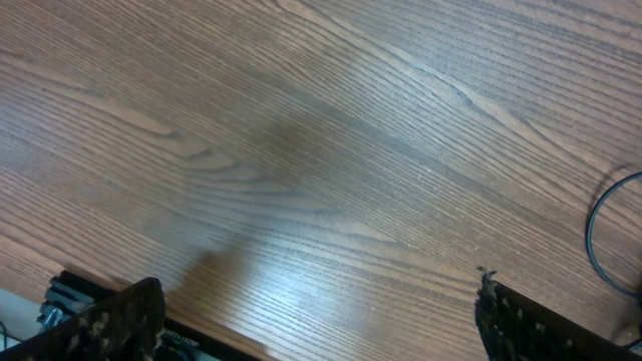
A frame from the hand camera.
camera to pixel (x=516, y=24) distance pls
Answer: About 287 millimetres
Range to pixel (x=350, y=266)?
Answer: About 346 millimetres
What's the depth to pixel (x=406, y=284)?
Answer: About 347 millimetres
What's the depth to pixel (x=401, y=179)?
Answer: About 323 millimetres
